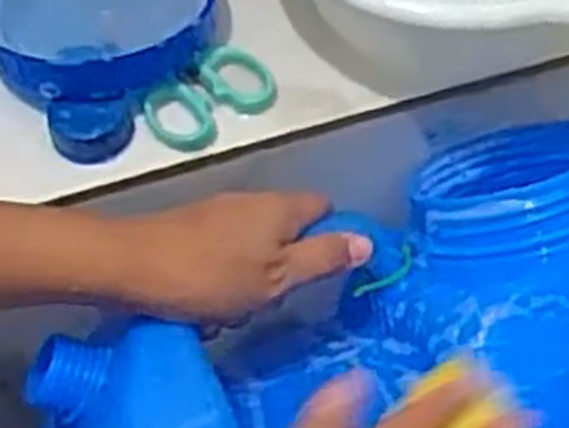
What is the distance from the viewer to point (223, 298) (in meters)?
0.466

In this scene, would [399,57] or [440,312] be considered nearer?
[440,312]

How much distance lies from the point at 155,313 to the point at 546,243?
7.02 inches

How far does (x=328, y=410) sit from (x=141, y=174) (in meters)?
0.178

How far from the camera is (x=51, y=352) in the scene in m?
0.488

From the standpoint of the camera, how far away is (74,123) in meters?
0.539

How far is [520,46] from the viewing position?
56.0 centimetres

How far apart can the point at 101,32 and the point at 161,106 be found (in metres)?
0.048

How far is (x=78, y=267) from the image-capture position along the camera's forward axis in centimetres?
43.5

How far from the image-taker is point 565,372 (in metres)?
0.476

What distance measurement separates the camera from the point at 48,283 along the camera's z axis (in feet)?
1.433

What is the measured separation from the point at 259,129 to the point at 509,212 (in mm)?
133

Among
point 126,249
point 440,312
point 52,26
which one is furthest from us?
point 52,26

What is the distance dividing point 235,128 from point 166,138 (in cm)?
3.5

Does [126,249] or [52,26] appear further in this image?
[52,26]

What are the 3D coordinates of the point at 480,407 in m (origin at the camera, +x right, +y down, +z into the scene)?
(0.082, 0.081, 0.454)

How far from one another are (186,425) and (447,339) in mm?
122

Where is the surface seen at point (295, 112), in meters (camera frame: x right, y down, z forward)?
(0.005, -0.051, 0.548)

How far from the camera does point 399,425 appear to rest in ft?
1.474

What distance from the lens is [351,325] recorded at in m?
0.545

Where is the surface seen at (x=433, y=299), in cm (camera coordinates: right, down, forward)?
(6.9, 4.0, 50.2)

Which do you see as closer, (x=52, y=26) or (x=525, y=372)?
(x=525, y=372)

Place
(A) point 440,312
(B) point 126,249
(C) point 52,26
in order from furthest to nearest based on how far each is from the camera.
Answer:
(C) point 52,26 > (A) point 440,312 > (B) point 126,249
